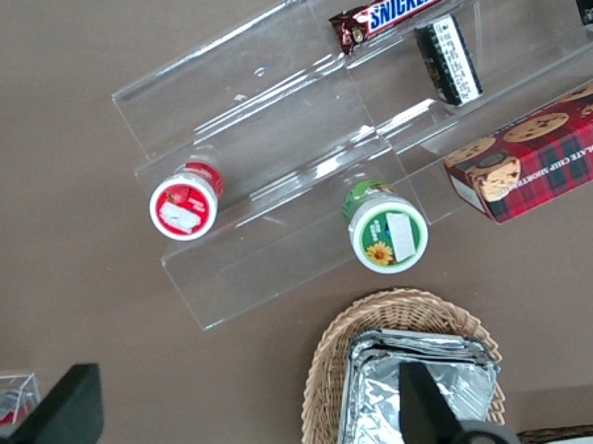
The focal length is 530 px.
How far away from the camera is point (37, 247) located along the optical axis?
23.26 inches

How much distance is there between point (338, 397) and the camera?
2.067 ft

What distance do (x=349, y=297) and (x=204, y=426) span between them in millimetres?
244

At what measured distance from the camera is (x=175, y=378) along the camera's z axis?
0.65 meters

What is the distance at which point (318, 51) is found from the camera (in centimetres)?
53.4

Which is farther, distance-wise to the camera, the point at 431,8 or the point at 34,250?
the point at 34,250

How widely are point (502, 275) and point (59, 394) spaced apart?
57.8 cm

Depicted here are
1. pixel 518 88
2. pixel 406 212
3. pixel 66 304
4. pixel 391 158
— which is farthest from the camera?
pixel 66 304

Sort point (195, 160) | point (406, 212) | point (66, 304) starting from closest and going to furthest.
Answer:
point (406, 212), point (195, 160), point (66, 304)

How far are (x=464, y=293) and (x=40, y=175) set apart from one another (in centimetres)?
50.1

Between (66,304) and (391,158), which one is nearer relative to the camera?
(391,158)

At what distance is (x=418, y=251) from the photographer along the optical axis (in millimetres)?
378

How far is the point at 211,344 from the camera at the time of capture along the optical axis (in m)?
0.63

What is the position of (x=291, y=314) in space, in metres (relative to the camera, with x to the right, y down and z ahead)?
(-0.006, 0.109, 0.624)

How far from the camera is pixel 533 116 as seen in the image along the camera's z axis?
45.9cm

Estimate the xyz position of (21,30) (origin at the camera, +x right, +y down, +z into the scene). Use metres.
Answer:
(-0.282, -0.197, 0.523)

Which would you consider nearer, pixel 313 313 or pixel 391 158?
pixel 391 158

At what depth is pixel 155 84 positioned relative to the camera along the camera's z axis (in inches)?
21.15

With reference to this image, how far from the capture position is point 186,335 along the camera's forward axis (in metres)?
0.63

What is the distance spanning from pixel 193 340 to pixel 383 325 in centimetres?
22.4

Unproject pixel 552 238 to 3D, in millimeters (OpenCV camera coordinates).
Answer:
(293, 18, 608)

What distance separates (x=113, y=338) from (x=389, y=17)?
1.547ft

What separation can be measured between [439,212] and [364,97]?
0.15 meters
